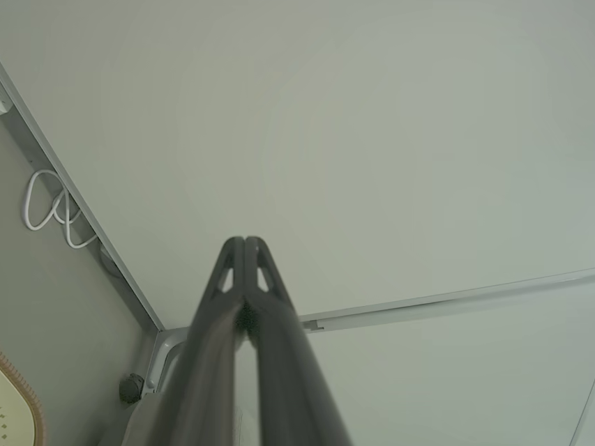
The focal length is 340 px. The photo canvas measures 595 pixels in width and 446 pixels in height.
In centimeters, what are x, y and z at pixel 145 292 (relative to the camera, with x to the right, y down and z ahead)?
(-38.9, 18.0, 83.1)

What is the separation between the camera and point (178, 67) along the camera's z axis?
0.552m

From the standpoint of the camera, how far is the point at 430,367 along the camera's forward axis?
1043 mm

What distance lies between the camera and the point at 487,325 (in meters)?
0.939

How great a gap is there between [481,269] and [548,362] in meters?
0.458

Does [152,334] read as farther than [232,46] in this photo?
Yes

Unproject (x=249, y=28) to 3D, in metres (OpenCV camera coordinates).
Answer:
(-0.076, -0.311, 0.533)

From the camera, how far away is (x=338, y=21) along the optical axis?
54.1 cm

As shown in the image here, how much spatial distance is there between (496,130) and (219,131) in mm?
507

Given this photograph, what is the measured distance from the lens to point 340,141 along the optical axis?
64.9cm

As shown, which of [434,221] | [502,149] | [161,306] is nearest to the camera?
[502,149]

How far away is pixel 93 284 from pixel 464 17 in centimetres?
90.9

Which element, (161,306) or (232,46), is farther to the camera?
(161,306)

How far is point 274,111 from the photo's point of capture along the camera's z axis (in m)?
0.607

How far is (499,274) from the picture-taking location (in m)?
0.858

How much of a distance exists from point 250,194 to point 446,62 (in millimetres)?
414

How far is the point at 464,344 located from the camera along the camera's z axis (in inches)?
38.78

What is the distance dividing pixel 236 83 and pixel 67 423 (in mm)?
722

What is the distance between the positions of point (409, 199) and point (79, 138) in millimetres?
666

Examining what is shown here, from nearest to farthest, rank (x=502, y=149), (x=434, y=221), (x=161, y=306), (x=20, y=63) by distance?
(x=20, y=63) < (x=502, y=149) < (x=434, y=221) < (x=161, y=306)

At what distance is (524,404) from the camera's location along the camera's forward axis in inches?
46.13

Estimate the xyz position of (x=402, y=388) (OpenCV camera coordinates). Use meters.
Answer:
(0.325, 0.518, 1.097)

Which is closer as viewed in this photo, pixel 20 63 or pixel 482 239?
pixel 20 63
